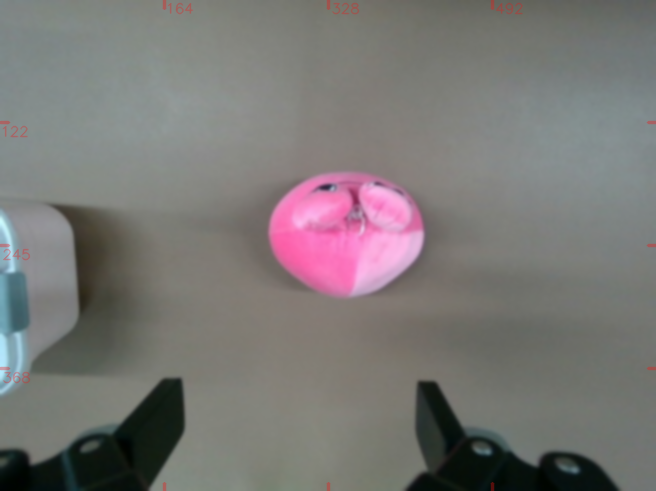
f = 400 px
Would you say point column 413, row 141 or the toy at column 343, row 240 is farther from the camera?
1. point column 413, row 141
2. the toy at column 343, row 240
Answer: 1.
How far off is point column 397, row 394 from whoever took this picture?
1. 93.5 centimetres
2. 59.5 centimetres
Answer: 2.
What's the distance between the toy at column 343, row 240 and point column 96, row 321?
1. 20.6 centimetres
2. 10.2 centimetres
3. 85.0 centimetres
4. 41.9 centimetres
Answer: 4.
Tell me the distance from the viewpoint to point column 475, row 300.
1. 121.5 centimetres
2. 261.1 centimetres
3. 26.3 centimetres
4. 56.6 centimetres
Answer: 4.
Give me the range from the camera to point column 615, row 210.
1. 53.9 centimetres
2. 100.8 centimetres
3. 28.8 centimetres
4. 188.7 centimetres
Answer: 1.
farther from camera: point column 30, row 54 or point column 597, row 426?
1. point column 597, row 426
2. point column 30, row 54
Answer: 1.
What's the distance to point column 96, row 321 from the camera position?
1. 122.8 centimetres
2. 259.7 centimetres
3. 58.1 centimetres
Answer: 3.
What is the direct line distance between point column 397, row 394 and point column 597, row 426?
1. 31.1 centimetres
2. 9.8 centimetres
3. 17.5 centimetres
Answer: 1.
